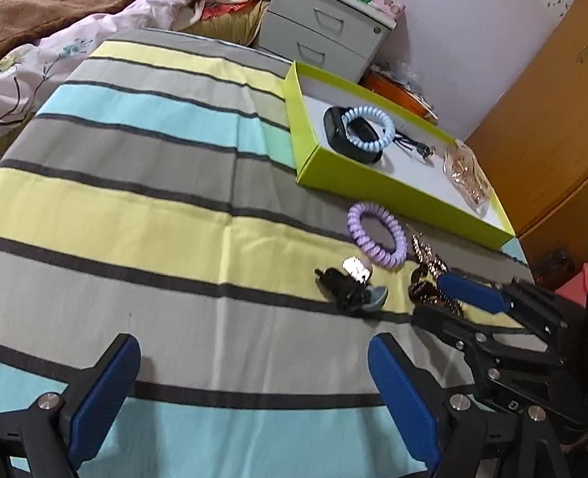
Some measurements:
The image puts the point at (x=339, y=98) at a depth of 12.3 inches.
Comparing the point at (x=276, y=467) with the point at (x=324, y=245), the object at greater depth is the point at (x=324, y=245).
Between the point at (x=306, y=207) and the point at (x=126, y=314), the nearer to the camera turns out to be the point at (x=126, y=314).
